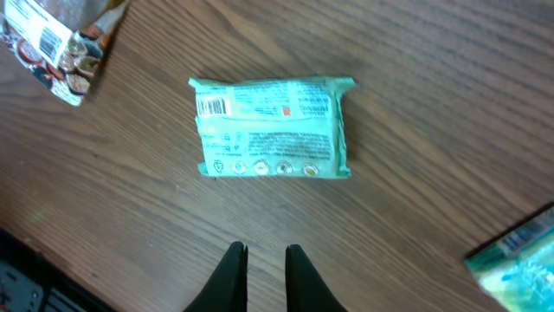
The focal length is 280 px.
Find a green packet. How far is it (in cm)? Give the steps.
Pixel: (270, 122)
Edge pixels: (198, 127), (343, 127)
Apparent span = 343 - 198 = 145 px
Real span ≈ 11.0 cm
Distance from the camera = focal length · real span / apparent span = 280 · 11.0 / 145 = 21.2 cm
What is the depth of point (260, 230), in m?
0.263
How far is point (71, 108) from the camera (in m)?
0.281
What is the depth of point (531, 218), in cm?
20.0
